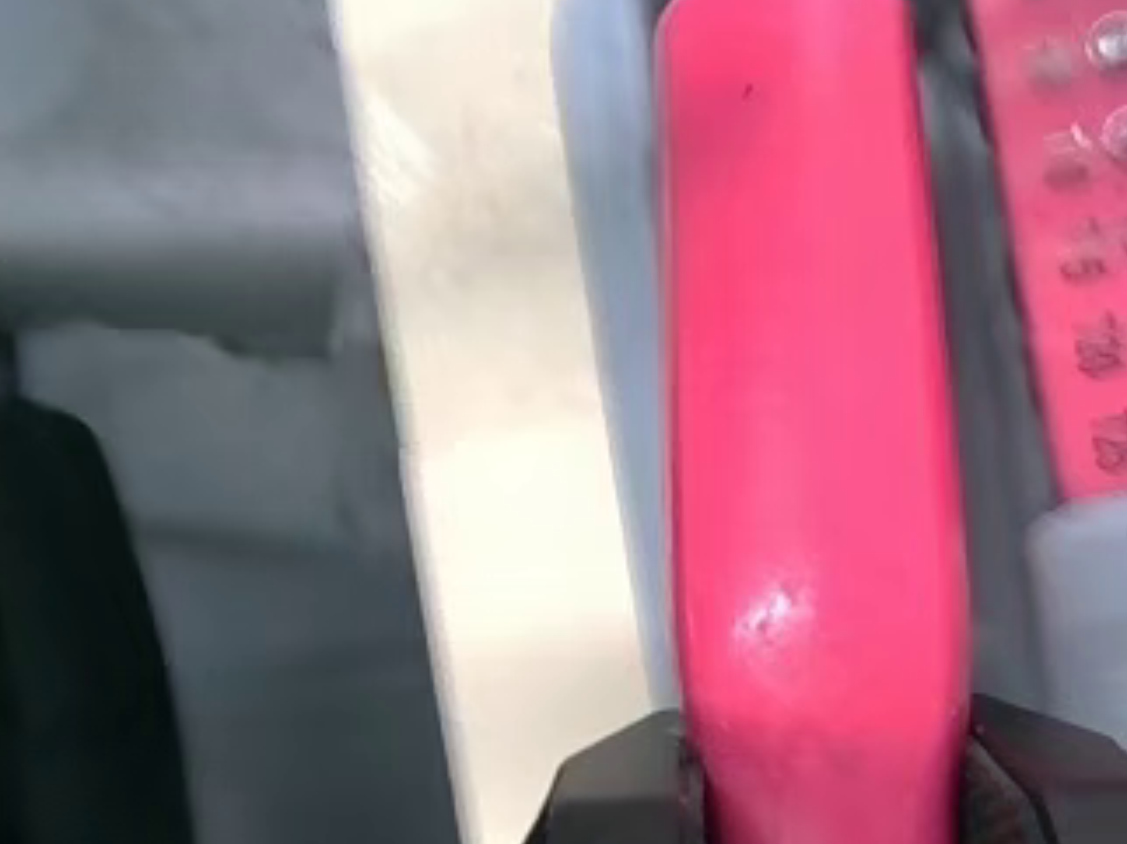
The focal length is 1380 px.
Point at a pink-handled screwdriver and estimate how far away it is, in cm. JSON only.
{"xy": [813, 467], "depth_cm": 9.1}
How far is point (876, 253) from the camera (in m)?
0.097
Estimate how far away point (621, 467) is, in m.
0.111
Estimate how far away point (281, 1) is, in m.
0.292
